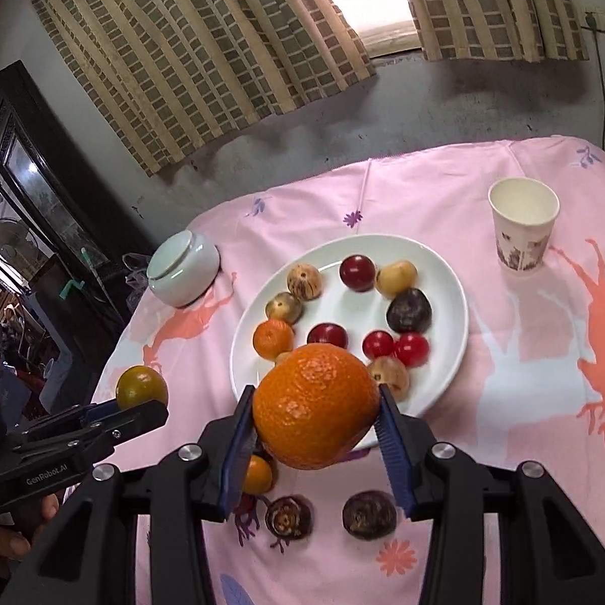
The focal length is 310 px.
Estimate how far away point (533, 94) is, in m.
0.582
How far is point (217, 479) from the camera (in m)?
0.071
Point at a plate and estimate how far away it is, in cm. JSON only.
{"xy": [454, 308], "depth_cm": 27.5}
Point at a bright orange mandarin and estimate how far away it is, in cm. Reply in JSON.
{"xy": [315, 404], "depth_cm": 9.6}
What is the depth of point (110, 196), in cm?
122.7
